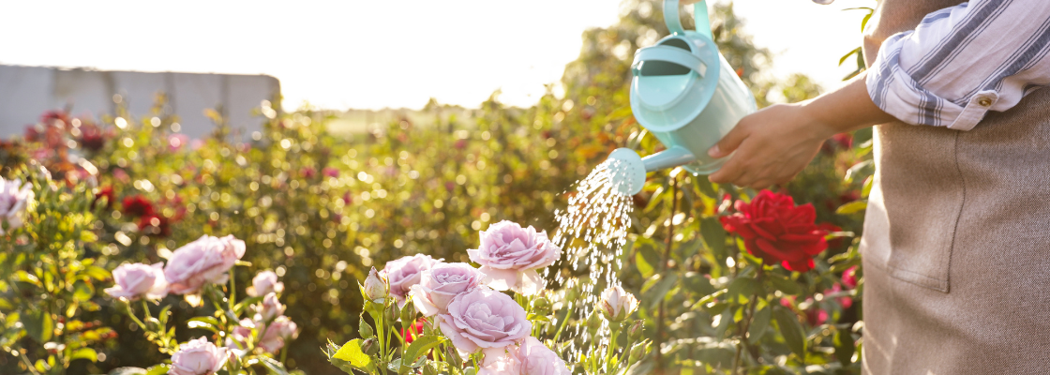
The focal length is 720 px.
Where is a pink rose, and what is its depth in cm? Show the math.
Position in the image: (484, 322)
Opposite edges: (438, 319), (532, 325)
Apparent span = √((532 − 438)² + (325 − 319)²) = 94 px
True span ≈ 8.5 cm
Distance = focal length × true span / apparent span = 720 × 8.5 / 94 = 65.1 cm
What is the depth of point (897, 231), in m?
0.853
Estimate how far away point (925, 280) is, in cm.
79.5
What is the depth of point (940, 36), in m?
0.723
